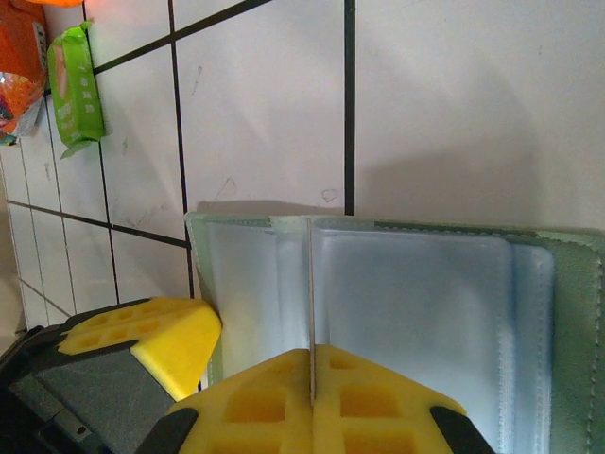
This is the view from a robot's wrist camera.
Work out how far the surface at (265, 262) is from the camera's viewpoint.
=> It's 15.1 centimetres away.
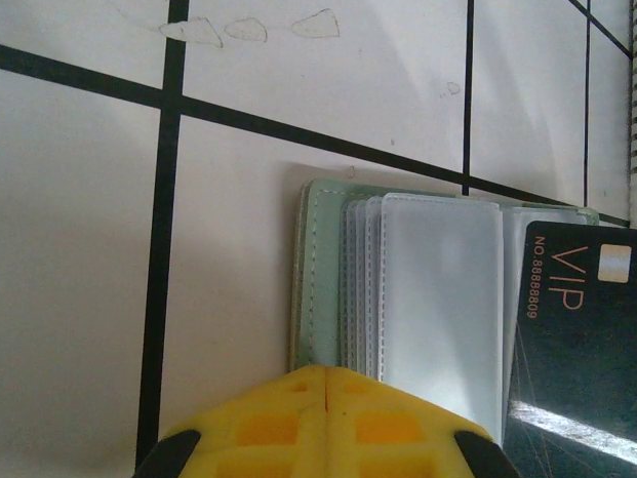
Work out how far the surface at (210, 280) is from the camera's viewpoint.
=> It's 8.5 centimetres away.
